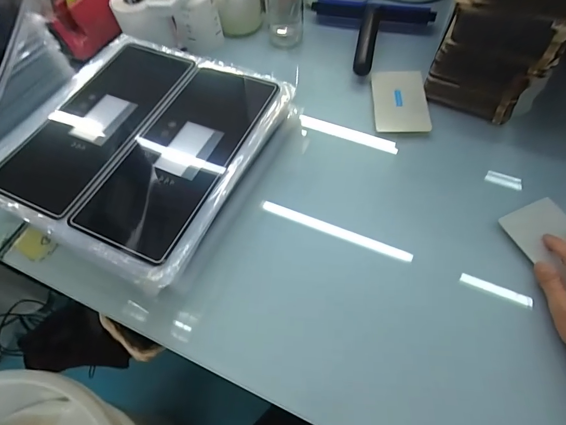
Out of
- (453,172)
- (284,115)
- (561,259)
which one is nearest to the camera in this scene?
(561,259)

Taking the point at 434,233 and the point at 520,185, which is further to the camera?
the point at 434,233

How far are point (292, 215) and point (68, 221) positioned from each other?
53.8 cm

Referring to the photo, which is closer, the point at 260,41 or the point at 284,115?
the point at 284,115

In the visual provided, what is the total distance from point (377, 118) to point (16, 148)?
0.497 m

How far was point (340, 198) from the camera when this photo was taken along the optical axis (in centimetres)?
101.2

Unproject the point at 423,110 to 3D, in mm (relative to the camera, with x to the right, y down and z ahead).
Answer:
(211, -153, 520)

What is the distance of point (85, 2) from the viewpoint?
598 mm

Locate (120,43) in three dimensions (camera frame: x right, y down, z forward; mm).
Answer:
(-250, -258, 530)

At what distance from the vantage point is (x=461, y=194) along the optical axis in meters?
0.811

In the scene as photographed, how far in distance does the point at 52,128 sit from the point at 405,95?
1.663ft

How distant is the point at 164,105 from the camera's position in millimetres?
467

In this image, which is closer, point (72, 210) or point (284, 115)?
point (72, 210)

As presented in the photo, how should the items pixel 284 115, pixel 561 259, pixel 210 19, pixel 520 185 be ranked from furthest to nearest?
pixel 520 185 → pixel 210 19 → pixel 284 115 → pixel 561 259

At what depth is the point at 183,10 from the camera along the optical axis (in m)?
0.566

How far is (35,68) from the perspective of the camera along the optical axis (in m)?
0.540

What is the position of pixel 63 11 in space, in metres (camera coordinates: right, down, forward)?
(-0.386, -0.352, 0.606)

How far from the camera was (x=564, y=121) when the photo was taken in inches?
21.81

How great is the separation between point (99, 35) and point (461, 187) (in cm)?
81.3

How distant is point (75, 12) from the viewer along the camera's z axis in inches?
23.41

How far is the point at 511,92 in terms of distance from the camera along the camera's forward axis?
0.487 meters

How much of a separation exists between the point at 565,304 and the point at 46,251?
1.975ft

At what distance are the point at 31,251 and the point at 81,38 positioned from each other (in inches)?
15.91
